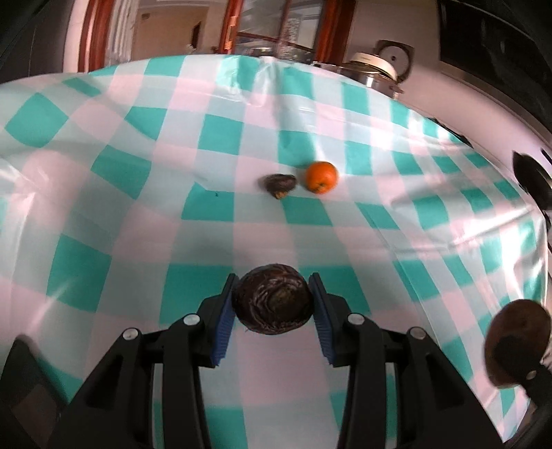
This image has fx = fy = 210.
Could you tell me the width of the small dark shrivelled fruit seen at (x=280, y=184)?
3.2 cm

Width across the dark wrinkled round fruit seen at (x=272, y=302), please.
4.0 cm

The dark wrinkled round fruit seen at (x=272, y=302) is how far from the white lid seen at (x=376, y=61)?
105.9 cm

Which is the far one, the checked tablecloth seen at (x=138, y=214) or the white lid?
the white lid

